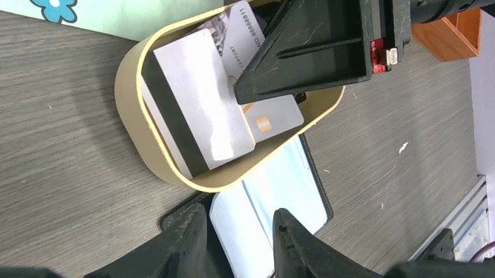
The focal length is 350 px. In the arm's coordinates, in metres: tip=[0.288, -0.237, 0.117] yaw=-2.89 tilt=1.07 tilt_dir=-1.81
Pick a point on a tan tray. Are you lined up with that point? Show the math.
Tan tray: pixel (131, 91)
Spot straight below the gripper: (138, 199)
Offset right in the picture ≈ -0.020 m
Offset up in the picture ≈ 0.061 m
Picture right, in the arm's axes = (cos(yaw), sin(yaw)) = (cos(-2.89), sin(-2.89)) = (-0.969, -0.249)
Picture up, in the arm's axes = (-sin(yaw), cos(yaw)) = (0.249, -0.969)
Move = offset right · picture right + offset up · picture up = -0.020 · (-0.969, -0.249) + 0.061 · (0.249, -0.969) = (0.035, -0.054) m
Target = tip + move = (0.288, -0.237) + (0.035, -0.054) = (0.323, -0.291) m
Length of the move = √(0.035² + (-0.054)²) = 0.064 m
Lined up (within 0.02 m)? 0.064 ≥ 0.02, so no
